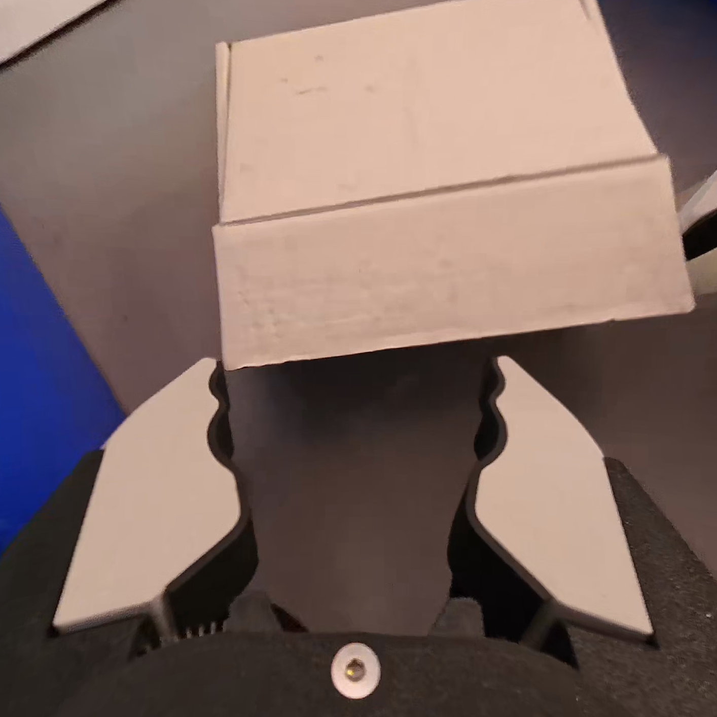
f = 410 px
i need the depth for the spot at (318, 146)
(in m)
0.156

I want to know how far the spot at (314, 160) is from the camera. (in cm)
15.3

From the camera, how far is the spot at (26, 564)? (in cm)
6.3

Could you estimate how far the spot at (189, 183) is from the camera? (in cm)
23.8

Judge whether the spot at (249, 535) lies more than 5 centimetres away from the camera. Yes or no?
yes

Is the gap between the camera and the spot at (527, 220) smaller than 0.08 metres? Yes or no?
no

